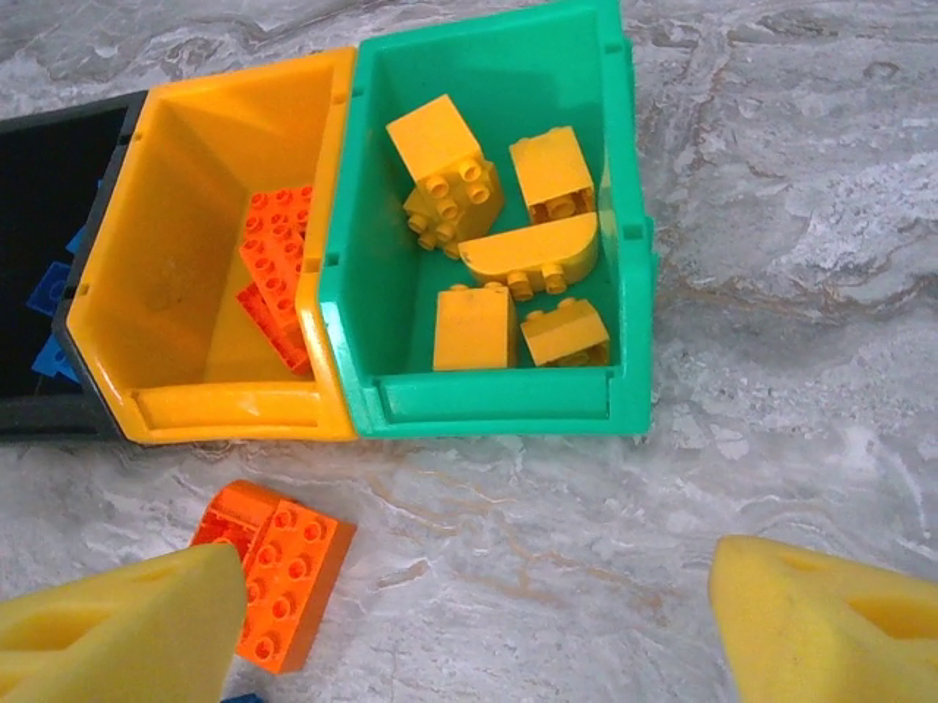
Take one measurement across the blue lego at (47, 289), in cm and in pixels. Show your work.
Real size ≈ 3.2 cm
Opposite edges: (38, 310), (60, 262)
Size in pixels = sqrt((60 - 38)^2 + (310 - 262)^2) = 53 px
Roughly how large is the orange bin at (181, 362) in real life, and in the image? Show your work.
Real size ≈ 18.2 cm
Opposite edges: (211, 76), (211, 438)
Size in pixels = 438 - 76 = 362 px
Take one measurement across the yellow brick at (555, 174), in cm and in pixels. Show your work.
Real size ≈ 3.1 cm
Opposite edges: (521, 185), (587, 165)
Size in pixels = sqrt((587 - 521)^2 + (185 - 165)^2) = 69 px
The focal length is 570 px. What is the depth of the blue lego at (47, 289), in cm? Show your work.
Distance = focal length * real size / size in pixels = 570 * 3.2 / 53 = 34.4 cm
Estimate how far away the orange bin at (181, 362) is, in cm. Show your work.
Distance = focal length * real size / size in pixels = 570 * 18.2 / 362 = 28.7 cm
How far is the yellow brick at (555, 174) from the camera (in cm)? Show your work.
Distance = focal length * real size / size in pixels = 570 * 3.1 / 69 = 25.6 cm
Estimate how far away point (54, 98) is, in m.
0.47
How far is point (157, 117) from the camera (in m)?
0.29
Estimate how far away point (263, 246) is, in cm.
29.4
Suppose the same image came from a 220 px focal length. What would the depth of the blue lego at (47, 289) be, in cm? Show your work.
Distance = focal length * real size / size in pixels = 220 * 3.2 / 53 = 13.3 cm
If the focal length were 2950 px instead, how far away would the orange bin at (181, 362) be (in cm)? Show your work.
Distance = focal length * real size / size in pixels = 2950 * 18.2 / 362 = 148.3 cm
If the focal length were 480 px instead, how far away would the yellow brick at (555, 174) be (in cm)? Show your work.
Distance = focal length * real size / size in pixels = 480 * 3.1 / 69 = 21.6 cm
